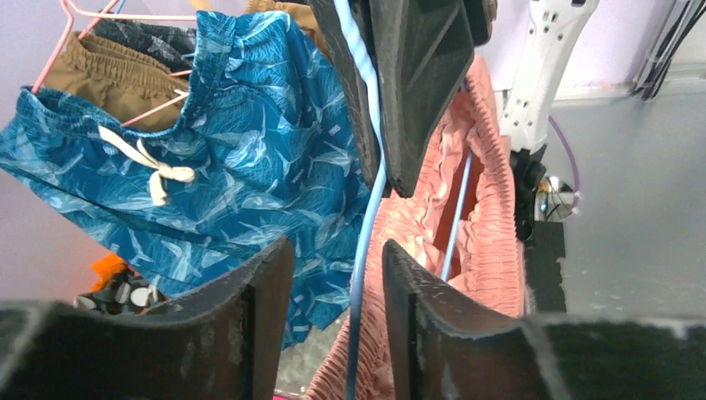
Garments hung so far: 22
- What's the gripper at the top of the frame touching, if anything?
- It appears to be pinching a light blue hanger.
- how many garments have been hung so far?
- 22 garments
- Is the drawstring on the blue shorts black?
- No, it's white.
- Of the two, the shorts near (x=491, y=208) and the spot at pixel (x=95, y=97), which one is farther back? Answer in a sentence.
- Of the shorts near (x=491, y=208) and the spot at pixel (x=95, y=97), the camera is farther from the spot at pixel (x=95, y=97).
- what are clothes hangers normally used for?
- Hanging up clothes
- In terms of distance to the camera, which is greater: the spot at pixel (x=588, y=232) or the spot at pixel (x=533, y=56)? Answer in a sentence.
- Comparing the spot at pixel (x=533, y=56) and the spot at pixel (x=588, y=232), the more distant object is the spot at pixel (x=588, y=232).
